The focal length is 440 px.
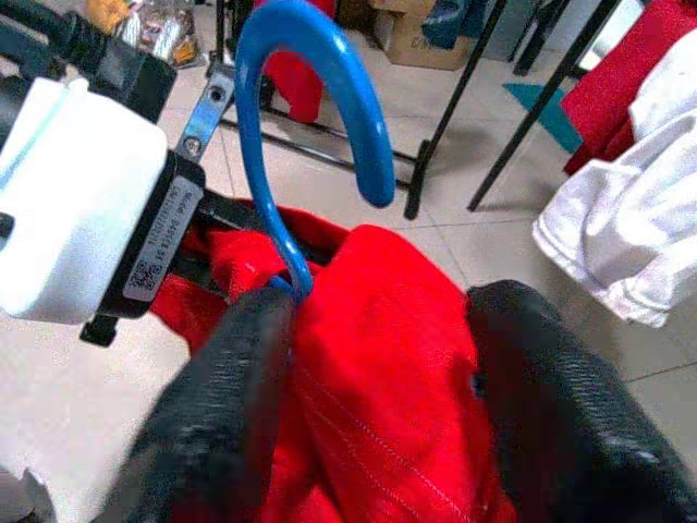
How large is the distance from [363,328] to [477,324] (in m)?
0.03

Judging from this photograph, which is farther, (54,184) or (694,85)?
(694,85)

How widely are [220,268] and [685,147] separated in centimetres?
36.4

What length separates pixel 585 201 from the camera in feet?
1.30

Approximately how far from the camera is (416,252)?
0.13 meters

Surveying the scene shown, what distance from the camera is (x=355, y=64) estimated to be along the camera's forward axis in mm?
65

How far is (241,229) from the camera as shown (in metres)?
0.15

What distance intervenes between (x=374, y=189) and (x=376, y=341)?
0.158 ft

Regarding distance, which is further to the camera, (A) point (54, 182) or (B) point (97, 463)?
(B) point (97, 463)

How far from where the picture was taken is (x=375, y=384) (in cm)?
10.3

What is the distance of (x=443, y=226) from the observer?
3.893ft

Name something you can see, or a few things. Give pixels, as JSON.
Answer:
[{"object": "blue hanger", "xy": [375, 163]}]

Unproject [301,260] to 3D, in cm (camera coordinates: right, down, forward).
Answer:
(-1.3, 0.1, 11.3)

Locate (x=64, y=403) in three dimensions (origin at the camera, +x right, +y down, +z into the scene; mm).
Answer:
(-486, 246, 742)

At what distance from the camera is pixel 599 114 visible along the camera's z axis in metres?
0.54

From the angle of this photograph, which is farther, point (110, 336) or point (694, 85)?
point (694, 85)

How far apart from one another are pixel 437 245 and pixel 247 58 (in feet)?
3.56

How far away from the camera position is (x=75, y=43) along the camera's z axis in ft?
0.34
